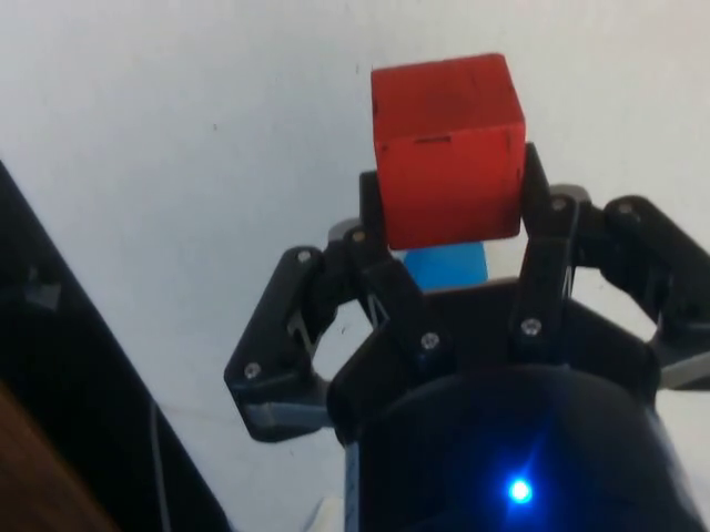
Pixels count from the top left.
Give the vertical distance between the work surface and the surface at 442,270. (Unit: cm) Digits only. 5.1
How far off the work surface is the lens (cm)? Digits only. 43.9
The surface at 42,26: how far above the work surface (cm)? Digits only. 0.0
